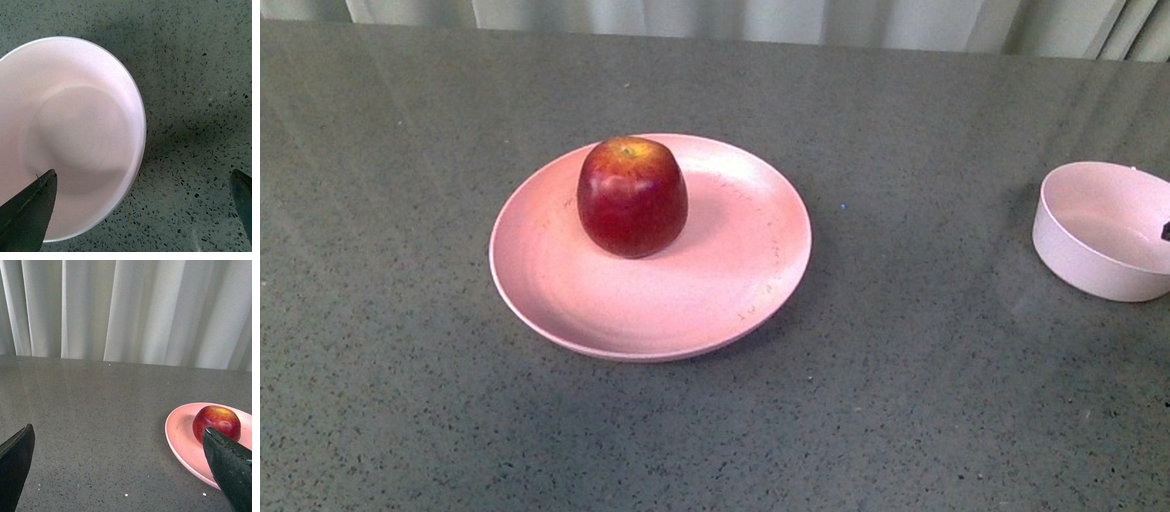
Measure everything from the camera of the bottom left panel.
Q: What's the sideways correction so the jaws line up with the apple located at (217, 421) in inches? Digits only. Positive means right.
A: 8.2
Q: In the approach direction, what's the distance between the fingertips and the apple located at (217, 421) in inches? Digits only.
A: 8.6
